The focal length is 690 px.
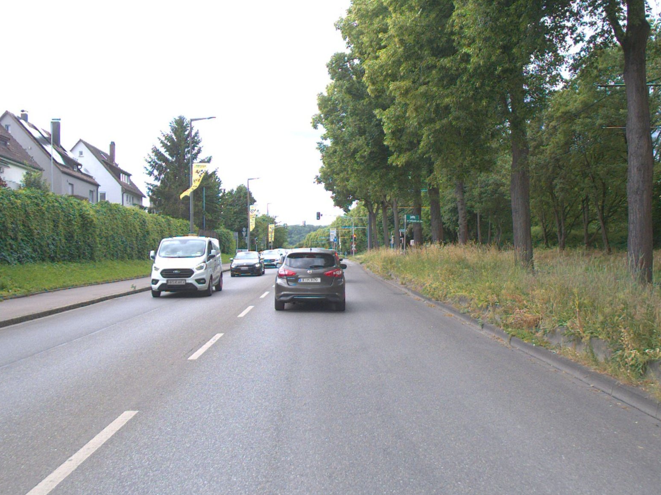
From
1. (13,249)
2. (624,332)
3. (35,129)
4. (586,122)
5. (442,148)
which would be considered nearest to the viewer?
(624,332)

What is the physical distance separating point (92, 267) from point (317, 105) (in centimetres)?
1407

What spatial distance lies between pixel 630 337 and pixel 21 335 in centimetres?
1100

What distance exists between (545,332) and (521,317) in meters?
0.70

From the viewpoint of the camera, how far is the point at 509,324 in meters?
12.4

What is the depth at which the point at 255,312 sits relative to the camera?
16671 millimetres

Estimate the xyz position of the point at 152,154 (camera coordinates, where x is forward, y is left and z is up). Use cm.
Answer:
(7538, 1945, 970)

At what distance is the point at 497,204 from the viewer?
6922 centimetres

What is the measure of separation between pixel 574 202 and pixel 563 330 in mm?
43588

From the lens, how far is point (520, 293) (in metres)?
12.1

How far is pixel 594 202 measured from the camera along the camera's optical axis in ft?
179

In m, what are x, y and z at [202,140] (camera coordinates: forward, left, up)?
(76.38, 14.17, 11.33)

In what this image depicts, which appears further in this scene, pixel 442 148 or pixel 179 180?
pixel 179 180

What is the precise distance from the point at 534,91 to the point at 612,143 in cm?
3845

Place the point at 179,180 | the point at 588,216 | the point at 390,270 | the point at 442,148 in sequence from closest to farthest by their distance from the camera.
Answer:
the point at 442,148 → the point at 390,270 → the point at 588,216 → the point at 179,180

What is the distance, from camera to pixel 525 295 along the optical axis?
12.0 m

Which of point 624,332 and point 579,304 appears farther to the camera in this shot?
point 579,304

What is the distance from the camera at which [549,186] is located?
54.0m

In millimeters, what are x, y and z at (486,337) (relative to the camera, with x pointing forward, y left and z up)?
(12218, -2761, -1522)

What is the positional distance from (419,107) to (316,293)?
17.4ft

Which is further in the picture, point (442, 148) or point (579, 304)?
point (442, 148)

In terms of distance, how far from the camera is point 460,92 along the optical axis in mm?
16380

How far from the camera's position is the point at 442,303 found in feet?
60.1
